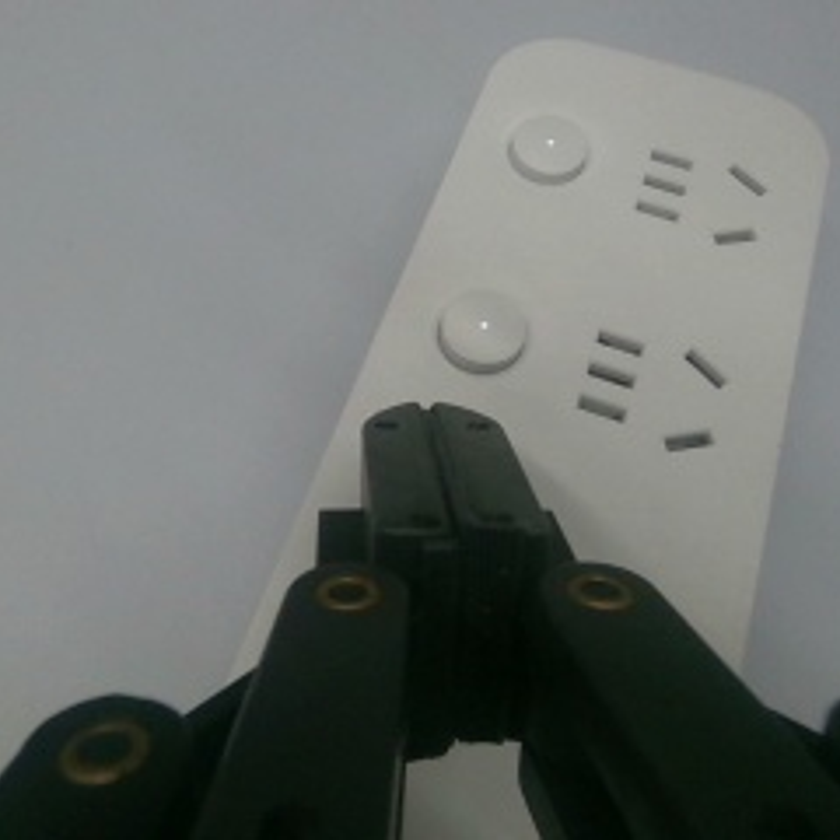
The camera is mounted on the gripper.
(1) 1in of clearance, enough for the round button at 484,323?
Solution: Yes
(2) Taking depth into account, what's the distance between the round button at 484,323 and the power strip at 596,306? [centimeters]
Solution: 2.1cm
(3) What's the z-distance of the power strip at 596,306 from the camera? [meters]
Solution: 0.131m
